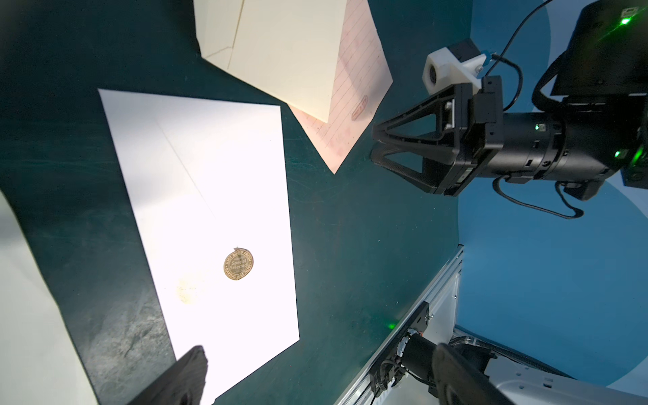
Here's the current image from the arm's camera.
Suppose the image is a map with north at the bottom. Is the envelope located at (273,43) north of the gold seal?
no
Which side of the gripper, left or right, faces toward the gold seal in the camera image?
left
